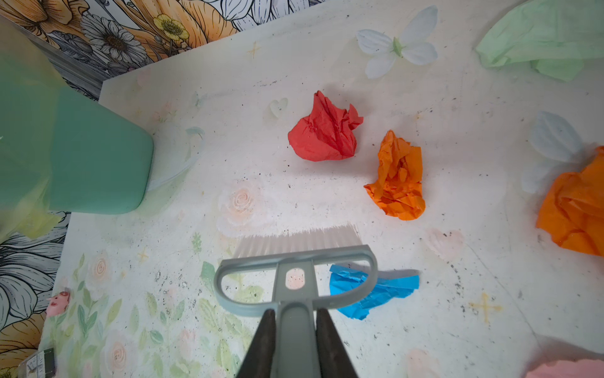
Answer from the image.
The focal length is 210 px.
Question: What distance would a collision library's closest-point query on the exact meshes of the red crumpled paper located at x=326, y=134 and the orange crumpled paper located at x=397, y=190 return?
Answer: 0.033 m.

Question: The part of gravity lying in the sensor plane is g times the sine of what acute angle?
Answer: 25°.

